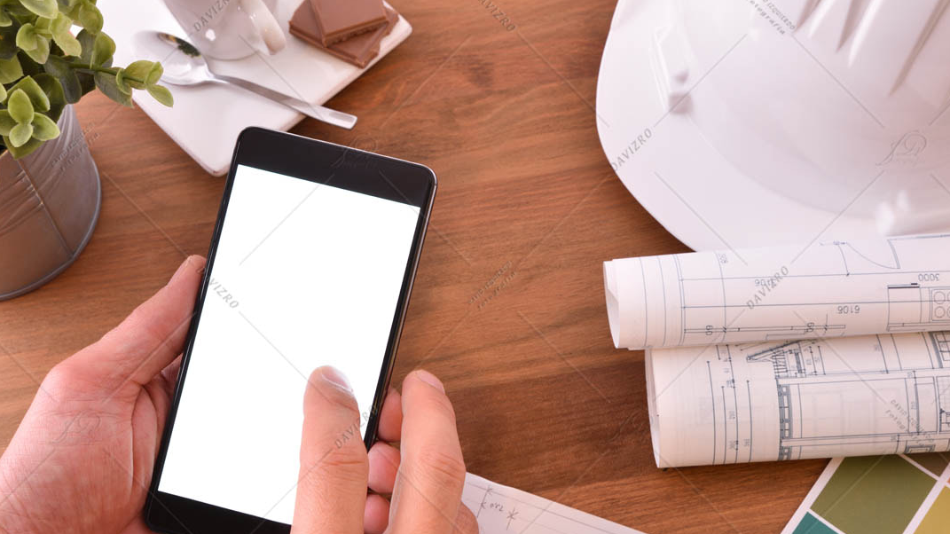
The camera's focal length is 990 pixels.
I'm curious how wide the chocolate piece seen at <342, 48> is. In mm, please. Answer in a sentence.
The true width of the chocolate piece seen at <342, 48> is 30 millimeters.
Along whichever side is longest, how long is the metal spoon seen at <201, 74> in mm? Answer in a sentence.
At its longest, the metal spoon seen at <201, 74> measures roughly 100 millimeters.
